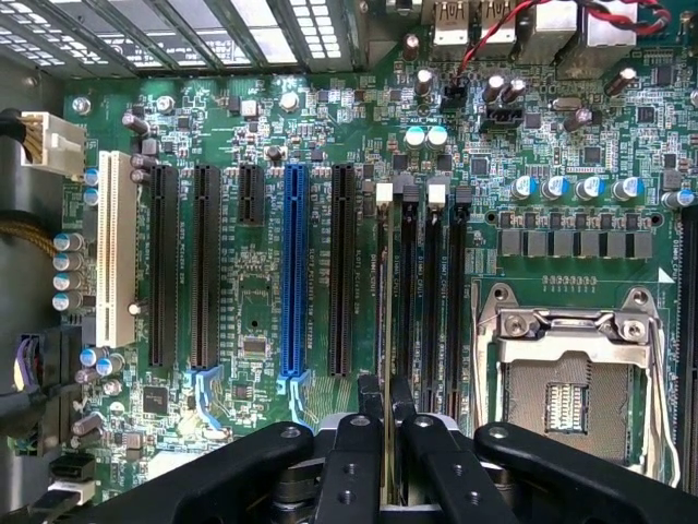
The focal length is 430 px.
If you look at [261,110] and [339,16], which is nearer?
[339,16]

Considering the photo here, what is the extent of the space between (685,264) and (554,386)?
0.237 feet

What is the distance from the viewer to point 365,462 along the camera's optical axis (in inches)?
3.45

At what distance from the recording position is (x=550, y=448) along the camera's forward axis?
0.315 feet

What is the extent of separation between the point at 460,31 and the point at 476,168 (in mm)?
54

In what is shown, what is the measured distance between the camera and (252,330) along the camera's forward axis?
0.193 metres

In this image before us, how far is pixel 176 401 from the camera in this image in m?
0.198

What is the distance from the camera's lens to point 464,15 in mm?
165

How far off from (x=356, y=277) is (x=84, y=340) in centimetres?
12.9

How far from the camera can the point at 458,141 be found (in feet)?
0.600

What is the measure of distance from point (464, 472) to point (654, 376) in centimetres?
13.4

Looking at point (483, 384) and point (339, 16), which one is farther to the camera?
point (483, 384)

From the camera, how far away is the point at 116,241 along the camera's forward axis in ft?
0.605

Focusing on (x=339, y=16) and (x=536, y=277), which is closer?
(x=339, y=16)

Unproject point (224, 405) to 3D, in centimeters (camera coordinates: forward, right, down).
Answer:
(19.5, -5.7, 6.3)

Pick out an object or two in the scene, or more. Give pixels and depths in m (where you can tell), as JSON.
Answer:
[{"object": "motherboard", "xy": [262, 317], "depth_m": 0.193}, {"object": "ram", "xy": [389, 295]}, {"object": "CPU socket", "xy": [567, 382], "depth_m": 0.176}]

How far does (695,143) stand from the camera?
0.173m

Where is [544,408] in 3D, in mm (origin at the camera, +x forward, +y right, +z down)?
(177, 82, 59)
